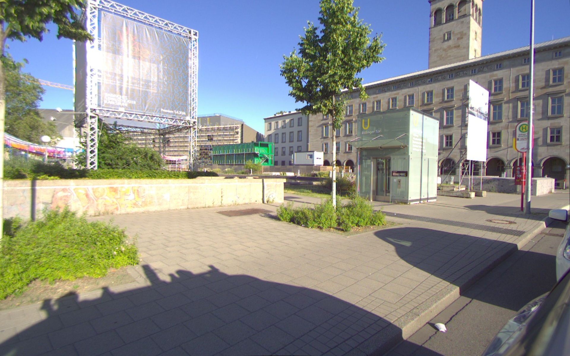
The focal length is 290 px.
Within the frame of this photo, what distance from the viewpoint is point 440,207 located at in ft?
38.9

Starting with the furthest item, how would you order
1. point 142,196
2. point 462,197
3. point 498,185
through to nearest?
point 498,185, point 462,197, point 142,196

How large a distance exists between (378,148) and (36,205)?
13044 millimetres

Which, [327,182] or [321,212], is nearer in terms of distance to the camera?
[321,212]

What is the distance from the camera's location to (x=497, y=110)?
5189 cm

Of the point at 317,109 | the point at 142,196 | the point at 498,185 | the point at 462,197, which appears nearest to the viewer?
the point at 317,109

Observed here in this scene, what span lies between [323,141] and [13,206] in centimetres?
7090

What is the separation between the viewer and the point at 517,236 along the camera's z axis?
271 inches

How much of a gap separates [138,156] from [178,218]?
29.5 ft

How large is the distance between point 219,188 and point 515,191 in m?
25.0

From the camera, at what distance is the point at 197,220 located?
7.50 m

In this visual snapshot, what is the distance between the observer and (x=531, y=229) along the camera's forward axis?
7.77m

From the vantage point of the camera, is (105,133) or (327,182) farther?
(327,182)

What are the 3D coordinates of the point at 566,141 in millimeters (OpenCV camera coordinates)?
(40369, -4577, 41653)

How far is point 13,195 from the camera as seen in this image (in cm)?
667

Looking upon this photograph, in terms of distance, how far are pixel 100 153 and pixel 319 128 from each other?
64.7 metres

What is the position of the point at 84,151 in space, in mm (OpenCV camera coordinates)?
(-9750, -1107, 14633)

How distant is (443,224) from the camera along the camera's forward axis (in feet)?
26.3

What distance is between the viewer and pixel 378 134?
14222 millimetres

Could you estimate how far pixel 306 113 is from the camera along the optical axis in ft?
28.3

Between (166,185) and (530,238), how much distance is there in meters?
9.68

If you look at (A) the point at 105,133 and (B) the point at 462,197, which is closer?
(A) the point at 105,133

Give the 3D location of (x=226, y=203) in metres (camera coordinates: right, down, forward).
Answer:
(-1.93, 0.99, 10.39)
